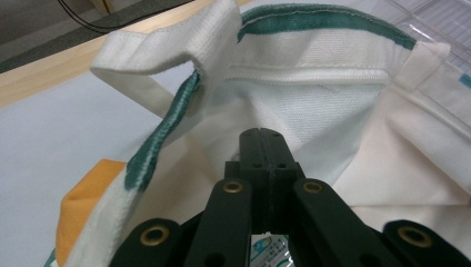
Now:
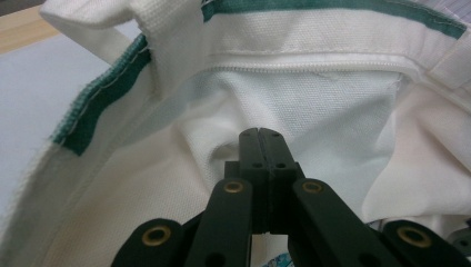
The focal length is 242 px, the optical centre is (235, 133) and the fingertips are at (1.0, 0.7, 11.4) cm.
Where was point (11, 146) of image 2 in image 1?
[51, 163]
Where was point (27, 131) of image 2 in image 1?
[63, 152]
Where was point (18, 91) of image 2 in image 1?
[55, 120]
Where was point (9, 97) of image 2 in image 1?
[49, 125]
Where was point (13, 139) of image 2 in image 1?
[53, 158]
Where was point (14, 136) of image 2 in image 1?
[53, 155]
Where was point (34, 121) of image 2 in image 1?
[69, 144]
